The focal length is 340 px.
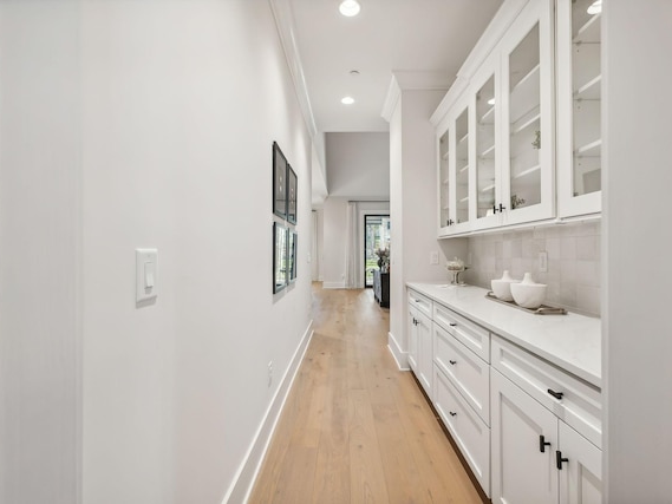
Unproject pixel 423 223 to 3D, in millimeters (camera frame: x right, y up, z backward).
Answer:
(842, 273, -3297)

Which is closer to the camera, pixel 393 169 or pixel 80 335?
pixel 80 335

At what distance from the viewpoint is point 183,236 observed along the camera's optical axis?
3.22ft

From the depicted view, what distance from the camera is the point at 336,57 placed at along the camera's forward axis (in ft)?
9.86

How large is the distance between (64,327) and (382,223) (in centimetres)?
1021

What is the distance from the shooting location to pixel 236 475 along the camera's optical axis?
143 centimetres

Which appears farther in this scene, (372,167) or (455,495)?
(372,167)

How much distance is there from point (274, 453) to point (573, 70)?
234 centimetres

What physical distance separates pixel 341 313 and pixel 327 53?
13.9 feet

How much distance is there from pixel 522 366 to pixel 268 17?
89.5 inches

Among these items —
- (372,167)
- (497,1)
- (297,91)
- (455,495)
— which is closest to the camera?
(455,495)

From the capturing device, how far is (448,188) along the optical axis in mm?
3059

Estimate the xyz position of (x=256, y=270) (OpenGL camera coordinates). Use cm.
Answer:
(-41, -10, -180)

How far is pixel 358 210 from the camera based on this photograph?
10.2m

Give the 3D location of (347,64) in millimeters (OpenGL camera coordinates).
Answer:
(109, 1703, -3123)

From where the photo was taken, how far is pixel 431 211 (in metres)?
3.31

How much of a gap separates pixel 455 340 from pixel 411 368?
142cm

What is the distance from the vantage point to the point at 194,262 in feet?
3.45

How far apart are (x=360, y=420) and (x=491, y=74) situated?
7.73 ft

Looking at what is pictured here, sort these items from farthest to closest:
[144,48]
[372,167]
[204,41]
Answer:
[372,167] → [204,41] → [144,48]

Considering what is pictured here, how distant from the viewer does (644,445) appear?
1.24 ft

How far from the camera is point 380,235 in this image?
34.6 ft

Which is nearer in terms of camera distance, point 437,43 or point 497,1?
point 497,1
